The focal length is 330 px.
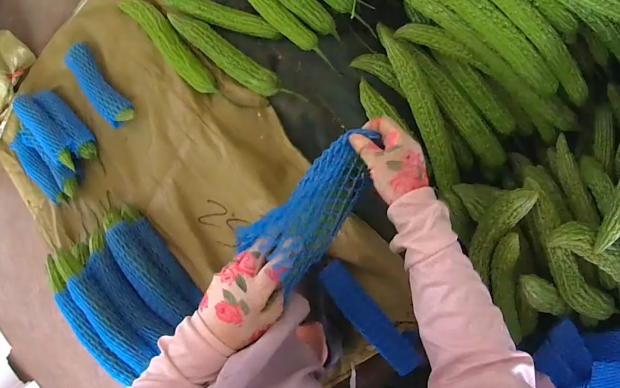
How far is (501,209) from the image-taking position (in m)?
0.37

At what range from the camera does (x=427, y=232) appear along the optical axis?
32.3cm

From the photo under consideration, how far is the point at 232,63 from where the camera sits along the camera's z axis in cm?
51.4

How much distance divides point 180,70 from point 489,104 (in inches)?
20.64

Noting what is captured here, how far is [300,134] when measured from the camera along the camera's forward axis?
551mm

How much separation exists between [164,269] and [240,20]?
0.47 metres

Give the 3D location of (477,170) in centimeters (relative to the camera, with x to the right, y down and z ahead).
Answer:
(29.5, -4.2, 52.7)

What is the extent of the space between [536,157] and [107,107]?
80.5 centimetres

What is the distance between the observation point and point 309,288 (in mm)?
509

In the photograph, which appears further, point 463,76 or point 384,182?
point 463,76

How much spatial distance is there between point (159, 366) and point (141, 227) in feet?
1.11

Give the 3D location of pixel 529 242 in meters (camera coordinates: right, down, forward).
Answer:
(0.340, 0.071, 0.423)

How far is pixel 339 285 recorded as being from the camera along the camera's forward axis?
53.2 cm

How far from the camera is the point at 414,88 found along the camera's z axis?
45.8 centimetres

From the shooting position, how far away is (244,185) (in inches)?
21.57

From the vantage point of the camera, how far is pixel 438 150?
48.5 centimetres

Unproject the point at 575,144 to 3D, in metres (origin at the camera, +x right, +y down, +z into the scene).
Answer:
(0.474, -0.089, 0.438)

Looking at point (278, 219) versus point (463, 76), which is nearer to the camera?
point (278, 219)

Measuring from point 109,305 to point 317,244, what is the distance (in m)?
0.40

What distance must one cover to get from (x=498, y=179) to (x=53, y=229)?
0.95 metres

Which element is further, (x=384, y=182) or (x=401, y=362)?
(x=401, y=362)
